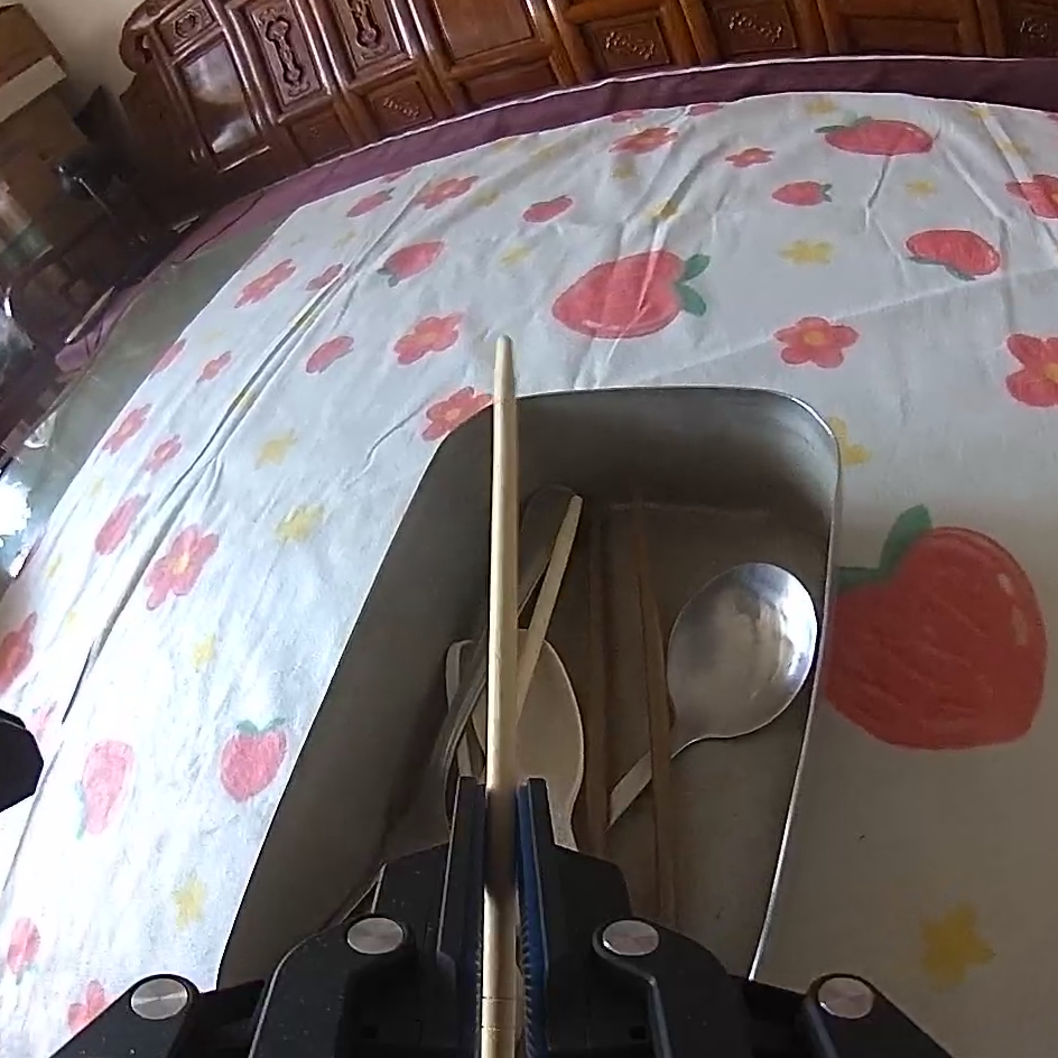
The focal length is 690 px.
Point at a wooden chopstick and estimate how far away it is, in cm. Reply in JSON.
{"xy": [643, 556], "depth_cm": 22.7}
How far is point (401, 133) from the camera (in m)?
1.080
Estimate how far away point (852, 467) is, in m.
0.213
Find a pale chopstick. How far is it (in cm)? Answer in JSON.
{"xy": [500, 687], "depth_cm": 13.4}
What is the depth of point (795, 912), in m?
0.155
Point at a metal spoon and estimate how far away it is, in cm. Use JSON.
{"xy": [749, 631], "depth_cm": 17.5}
